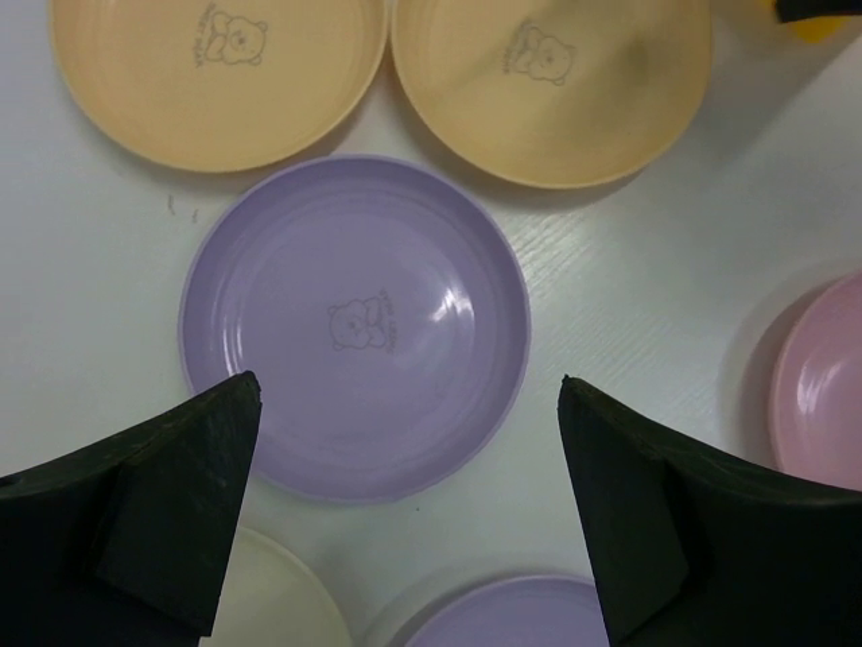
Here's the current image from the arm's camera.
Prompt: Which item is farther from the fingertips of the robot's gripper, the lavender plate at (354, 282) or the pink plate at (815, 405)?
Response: pink plate

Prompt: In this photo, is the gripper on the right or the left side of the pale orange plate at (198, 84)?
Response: right

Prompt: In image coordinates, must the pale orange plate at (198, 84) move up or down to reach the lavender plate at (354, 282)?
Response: down

